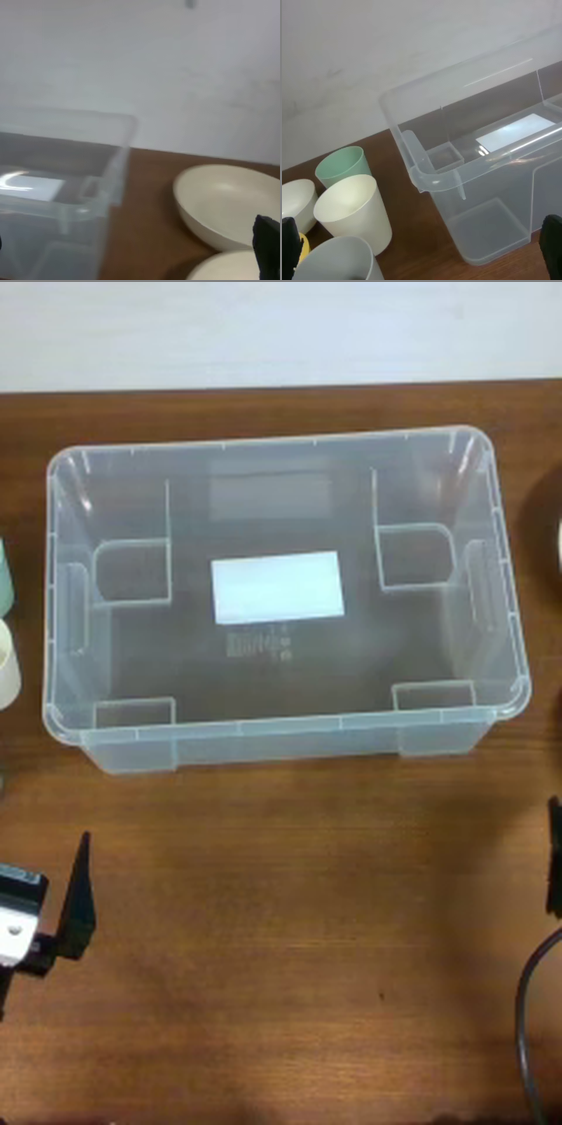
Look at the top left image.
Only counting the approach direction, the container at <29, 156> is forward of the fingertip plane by 14.5 inches.
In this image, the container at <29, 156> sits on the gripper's left.
